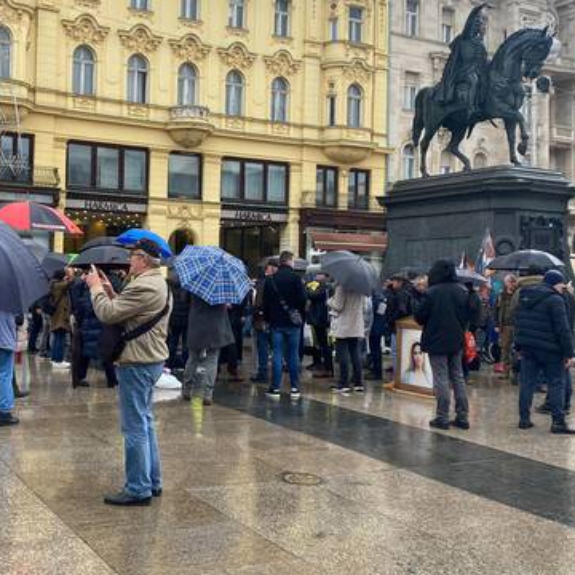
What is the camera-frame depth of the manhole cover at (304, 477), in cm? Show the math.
Edges: (280, 476), (323, 481)
True span across the view: about 34.2 cm
Span in the image = sqrt((323 - 280)^2 + (481 - 476)^2) = 43 px
Focal length: about 790 px
Distance from the camera = focal length * true span / span in the image = 790 * 34.2 / 43 = 628.3 cm
